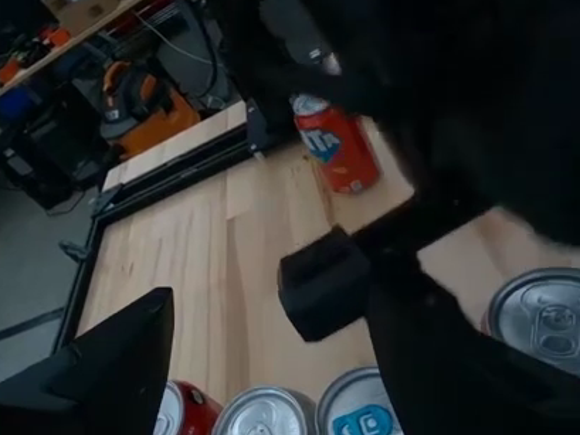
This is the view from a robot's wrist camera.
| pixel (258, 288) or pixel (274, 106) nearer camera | pixel (258, 288) |
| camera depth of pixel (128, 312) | 0.086 m |
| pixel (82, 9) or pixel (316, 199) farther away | pixel (82, 9) |
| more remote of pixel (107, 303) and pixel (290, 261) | pixel (107, 303) |
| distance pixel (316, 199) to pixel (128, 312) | 0.496 m |
